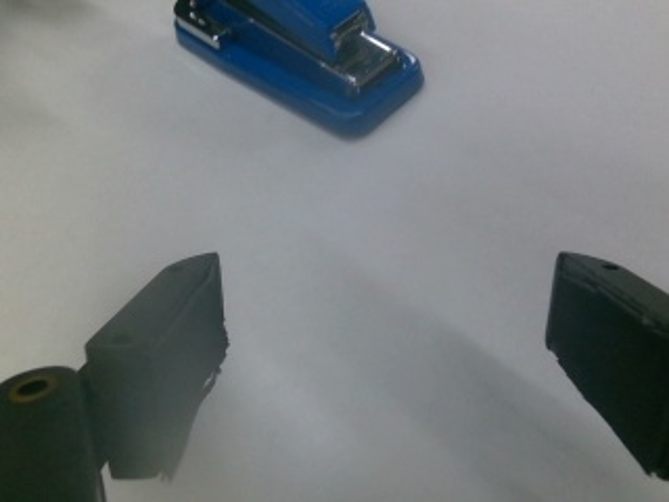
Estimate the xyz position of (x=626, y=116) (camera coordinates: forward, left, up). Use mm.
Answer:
(171, -112, 52)

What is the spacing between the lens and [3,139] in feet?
0.71

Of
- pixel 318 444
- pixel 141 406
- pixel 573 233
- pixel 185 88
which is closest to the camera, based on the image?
pixel 141 406

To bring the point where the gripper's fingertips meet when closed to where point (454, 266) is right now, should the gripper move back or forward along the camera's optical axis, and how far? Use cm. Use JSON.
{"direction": "forward", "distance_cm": 3.7}

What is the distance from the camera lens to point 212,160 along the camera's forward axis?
0.19 metres

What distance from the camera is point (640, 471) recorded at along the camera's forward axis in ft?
0.37

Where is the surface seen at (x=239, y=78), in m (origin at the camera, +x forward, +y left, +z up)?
(0.212, 0.044, 0.080)

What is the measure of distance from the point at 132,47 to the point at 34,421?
0.23 m

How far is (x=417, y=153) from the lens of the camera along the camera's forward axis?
0.17 metres

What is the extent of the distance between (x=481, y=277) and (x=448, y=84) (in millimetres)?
93

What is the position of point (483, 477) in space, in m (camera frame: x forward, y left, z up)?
(0.117, -0.039, -0.059)

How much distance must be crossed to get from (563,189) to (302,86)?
0.11 meters

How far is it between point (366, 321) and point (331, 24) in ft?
0.37

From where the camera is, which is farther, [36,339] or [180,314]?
[36,339]

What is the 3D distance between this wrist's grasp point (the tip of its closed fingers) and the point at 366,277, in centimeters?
4.0

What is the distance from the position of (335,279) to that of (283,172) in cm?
5.3

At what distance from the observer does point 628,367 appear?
0.07 metres

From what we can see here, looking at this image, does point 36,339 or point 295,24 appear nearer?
point 36,339

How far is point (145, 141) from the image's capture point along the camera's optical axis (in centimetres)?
20.2

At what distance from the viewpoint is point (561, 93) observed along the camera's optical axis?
182 millimetres

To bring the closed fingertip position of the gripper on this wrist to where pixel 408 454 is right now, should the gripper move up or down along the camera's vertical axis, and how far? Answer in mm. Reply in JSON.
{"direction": "down", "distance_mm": 49}

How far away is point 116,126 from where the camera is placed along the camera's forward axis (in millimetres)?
210

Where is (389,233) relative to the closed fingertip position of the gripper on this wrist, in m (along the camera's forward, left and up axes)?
(0.047, -0.008, 0.013)

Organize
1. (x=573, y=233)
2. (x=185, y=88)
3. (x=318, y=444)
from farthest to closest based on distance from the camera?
(x=185, y=88), (x=573, y=233), (x=318, y=444)

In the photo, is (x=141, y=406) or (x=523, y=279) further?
(x=523, y=279)

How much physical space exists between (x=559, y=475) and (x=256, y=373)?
88 millimetres

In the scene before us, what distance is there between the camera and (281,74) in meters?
0.20
